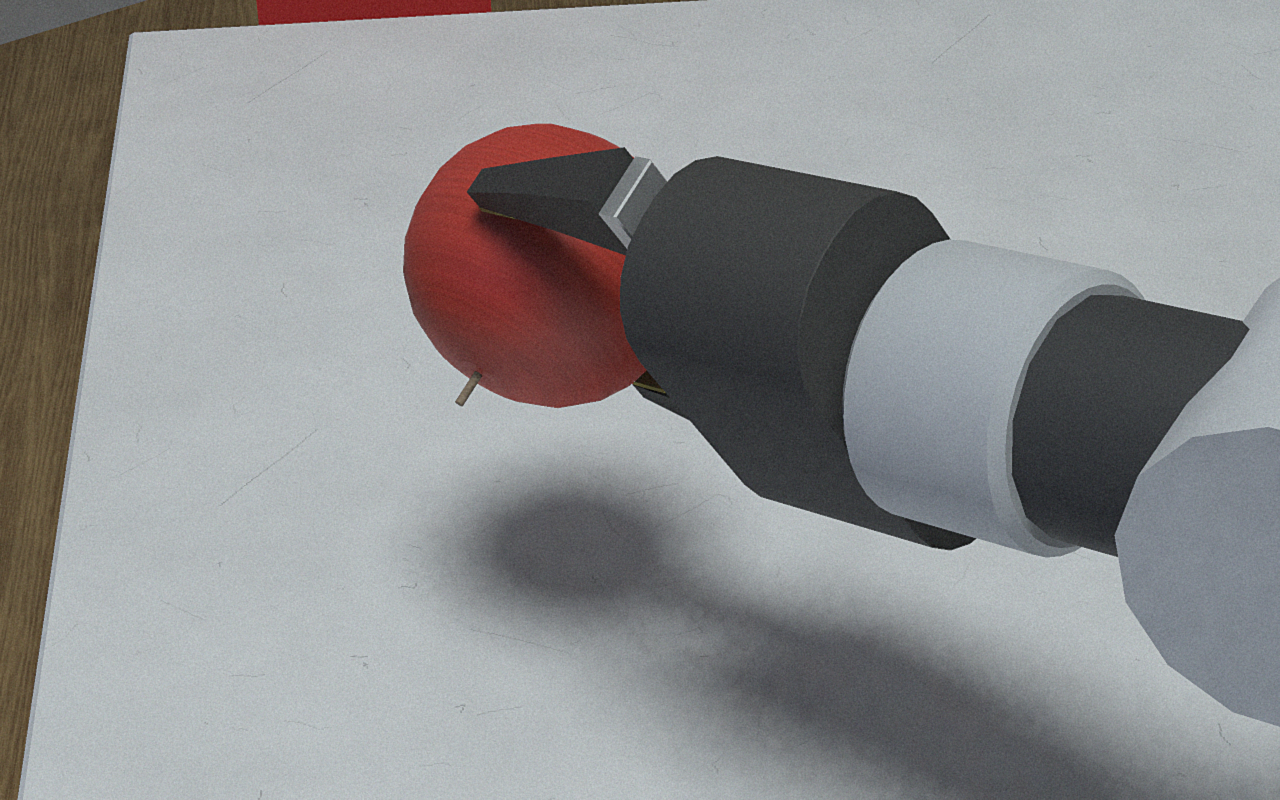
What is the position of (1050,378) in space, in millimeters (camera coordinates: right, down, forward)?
(93, -5, 670)

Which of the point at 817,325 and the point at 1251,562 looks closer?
the point at 1251,562

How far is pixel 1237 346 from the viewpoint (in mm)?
652

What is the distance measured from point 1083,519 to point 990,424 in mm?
30

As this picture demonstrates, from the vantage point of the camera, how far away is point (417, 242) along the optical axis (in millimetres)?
802

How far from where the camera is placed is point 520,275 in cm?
78.1

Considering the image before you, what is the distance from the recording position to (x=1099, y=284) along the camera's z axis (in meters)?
0.69

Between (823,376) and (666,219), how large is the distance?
5.9cm

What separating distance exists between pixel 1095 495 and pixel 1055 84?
0.53 m

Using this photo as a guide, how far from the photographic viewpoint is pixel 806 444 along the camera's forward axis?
0.72 metres

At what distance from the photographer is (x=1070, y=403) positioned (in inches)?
26.19

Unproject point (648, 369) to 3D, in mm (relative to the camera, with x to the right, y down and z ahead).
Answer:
(2, -8, 740)

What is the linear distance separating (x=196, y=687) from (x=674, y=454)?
0.598 feet

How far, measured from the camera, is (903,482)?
699 mm

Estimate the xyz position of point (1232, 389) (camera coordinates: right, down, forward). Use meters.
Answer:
(0.125, -0.002, 0.625)

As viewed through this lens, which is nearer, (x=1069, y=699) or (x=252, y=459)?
(x=1069, y=699)

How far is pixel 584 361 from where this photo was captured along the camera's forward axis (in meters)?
0.79

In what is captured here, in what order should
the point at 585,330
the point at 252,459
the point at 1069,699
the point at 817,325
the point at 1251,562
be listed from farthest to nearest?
the point at 252,459 > the point at 1069,699 > the point at 585,330 > the point at 817,325 > the point at 1251,562

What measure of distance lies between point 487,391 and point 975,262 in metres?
0.33

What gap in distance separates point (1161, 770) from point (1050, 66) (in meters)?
0.42

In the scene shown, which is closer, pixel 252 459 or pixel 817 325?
pixel 817 325

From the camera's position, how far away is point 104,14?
3.25 metres

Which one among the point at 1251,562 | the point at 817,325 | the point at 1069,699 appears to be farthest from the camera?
the point at 1069,699
